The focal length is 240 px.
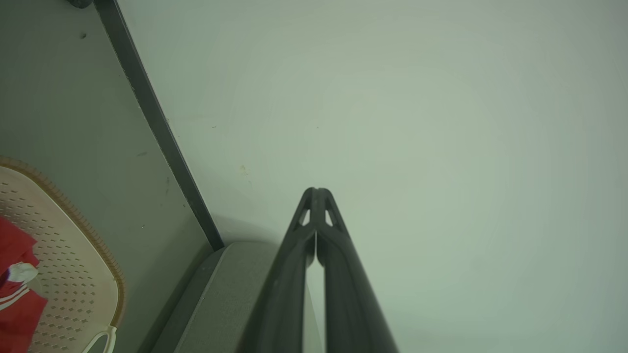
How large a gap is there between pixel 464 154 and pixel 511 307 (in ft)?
2.028

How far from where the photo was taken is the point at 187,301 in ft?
2.193

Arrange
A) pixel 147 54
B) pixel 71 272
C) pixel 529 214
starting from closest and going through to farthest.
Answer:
pixel 71 272, pixel 147 54, pixel 529 214

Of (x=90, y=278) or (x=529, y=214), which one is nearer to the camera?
(x=90, y=278)

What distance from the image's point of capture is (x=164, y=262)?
25.49 inches

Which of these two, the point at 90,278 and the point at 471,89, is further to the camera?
the point at 471,89

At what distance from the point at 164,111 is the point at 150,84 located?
0.063m

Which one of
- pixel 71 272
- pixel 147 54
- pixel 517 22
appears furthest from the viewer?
pixel 147 54

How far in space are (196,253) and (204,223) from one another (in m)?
0.111

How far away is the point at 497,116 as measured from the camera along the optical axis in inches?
19.87

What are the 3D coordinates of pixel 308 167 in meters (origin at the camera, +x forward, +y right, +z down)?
(0.612, -0.017, -0.052)

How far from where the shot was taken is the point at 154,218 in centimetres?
62.2

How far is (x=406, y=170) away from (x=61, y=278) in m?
0.679

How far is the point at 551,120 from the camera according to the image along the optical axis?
479 millimetres

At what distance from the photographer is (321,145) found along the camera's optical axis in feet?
1.903

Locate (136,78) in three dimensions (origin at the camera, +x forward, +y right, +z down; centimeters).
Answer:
(51.9, -40.4, -24.9)

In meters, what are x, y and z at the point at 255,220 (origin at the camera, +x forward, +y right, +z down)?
(0.716, -0.178, 0.097)

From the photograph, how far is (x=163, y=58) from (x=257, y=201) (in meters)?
0.401

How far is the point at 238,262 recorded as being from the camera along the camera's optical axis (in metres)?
0.718

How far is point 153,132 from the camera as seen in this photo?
61.2 cm

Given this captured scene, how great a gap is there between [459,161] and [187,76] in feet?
2.131

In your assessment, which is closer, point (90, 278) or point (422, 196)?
point (90, 278)

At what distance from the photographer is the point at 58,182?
1.310ft
